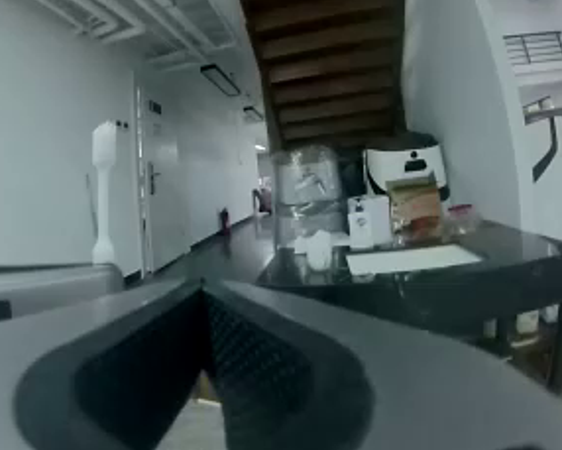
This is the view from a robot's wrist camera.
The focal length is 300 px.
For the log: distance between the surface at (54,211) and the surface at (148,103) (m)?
Around 1.62 m, point to point.
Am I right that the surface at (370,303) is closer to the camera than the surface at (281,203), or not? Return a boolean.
true
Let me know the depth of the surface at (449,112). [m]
Its depth is about 1.89 m.
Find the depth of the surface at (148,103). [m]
That's 2.69 m.
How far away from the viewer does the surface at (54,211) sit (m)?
Maybe 1.65 m.
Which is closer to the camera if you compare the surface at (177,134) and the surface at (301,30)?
The nearer one is the surface at (301,30).
